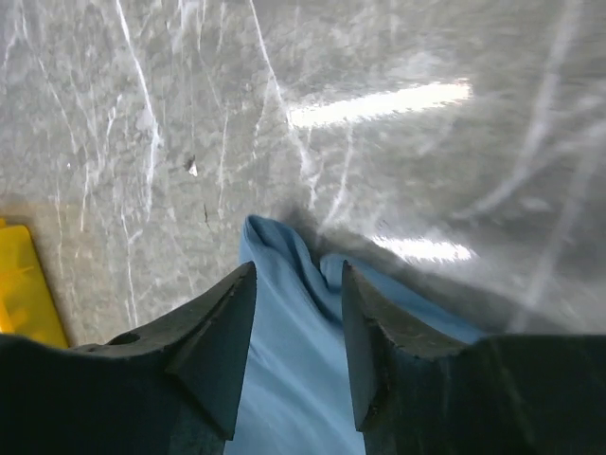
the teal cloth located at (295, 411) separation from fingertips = 13.2 cm
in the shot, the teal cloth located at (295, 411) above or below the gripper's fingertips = below
